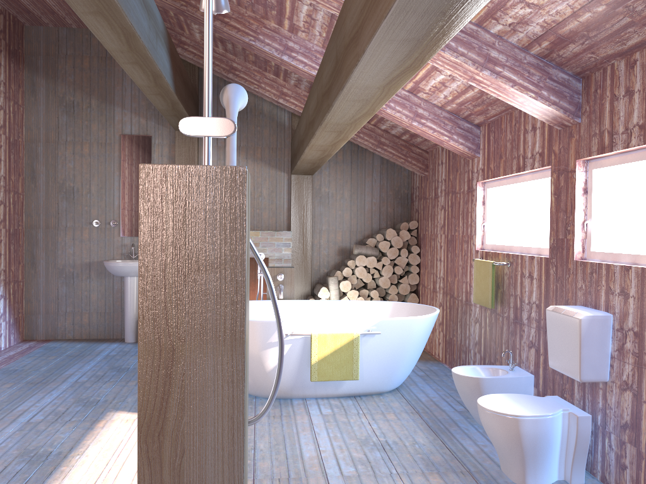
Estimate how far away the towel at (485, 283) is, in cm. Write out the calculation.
Opposite edges: (484, 260), (484, 306)
True size ~ 36.4 cm
Size in the image = 306 - 260 = 46 px
Focal length ~ 560 px
Distance from the camera = focal length * true size / size in the image = 560 * 36.4 / 46 = 443.1 cm
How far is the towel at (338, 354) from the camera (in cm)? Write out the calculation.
Opposite edges: (310, 357), (359, 357)
True size ~ 36.1 cm
Size in the image = 359 - 310 = 49 px
Distance from the camera = focal length * true size / size in the image = 560 * 36.1 / 49 = 412.6 cm
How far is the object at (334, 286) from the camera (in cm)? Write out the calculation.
Opposite edges: (332, 276), (334, 300)
True size ~ 27.3 cm
Size in the image = sqrt((334 - 332)**2 + (300 - 276)**2) = 24 px
Distance from the camera = focal length * true size / size in the image = 560 * 27.3 / 24 = 637.0 cm
